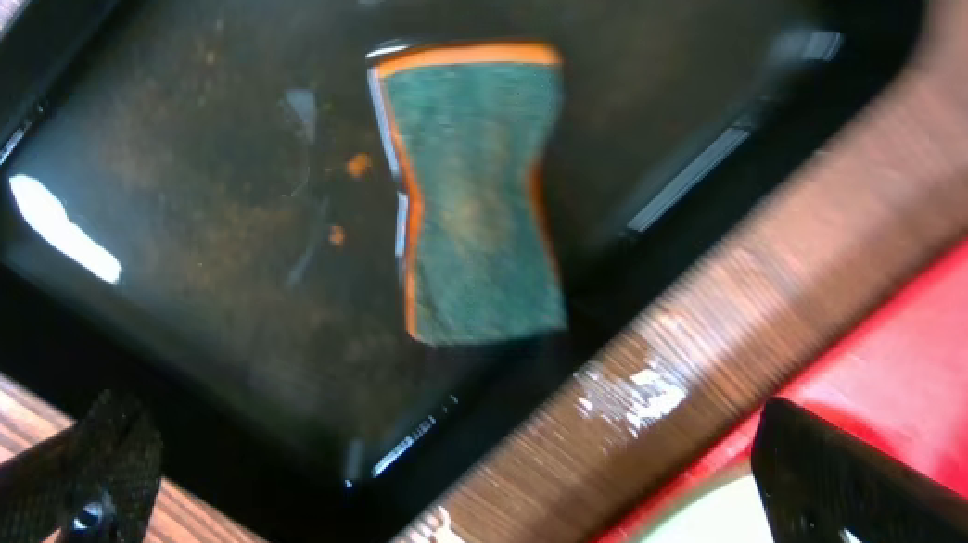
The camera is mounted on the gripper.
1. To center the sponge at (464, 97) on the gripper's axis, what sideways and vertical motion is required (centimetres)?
0.3 to the right, 2.8 up
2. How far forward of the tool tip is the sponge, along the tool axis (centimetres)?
10.1
